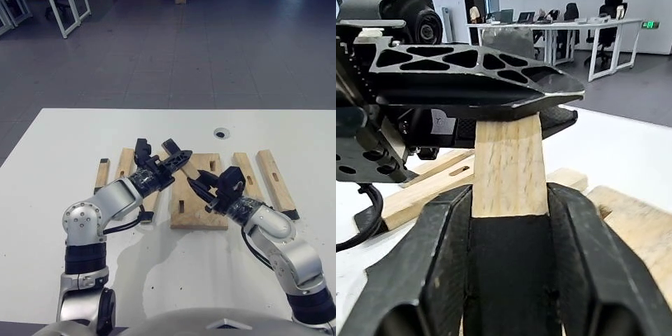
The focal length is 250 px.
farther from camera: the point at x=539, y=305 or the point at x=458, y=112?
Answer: The point at x=458, y=112
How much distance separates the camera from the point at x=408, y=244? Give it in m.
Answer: 0.061m
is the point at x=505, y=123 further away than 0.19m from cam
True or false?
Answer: False
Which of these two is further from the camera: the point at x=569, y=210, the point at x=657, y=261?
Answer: The point at x=657, y=261
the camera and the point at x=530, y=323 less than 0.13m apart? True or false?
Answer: True
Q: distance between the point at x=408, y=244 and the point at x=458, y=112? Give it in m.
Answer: 0.059m
